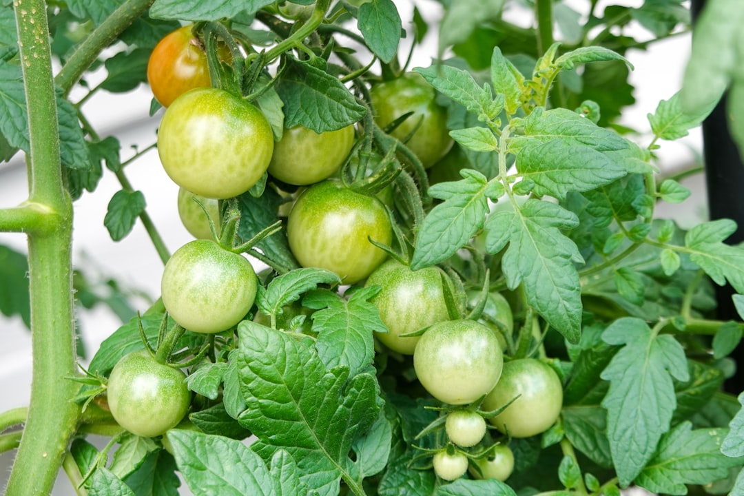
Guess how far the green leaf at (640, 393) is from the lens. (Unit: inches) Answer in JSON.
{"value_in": 15.1}

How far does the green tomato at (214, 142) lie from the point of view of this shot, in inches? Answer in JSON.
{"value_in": 13.1}

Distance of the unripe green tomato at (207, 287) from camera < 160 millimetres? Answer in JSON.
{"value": false}

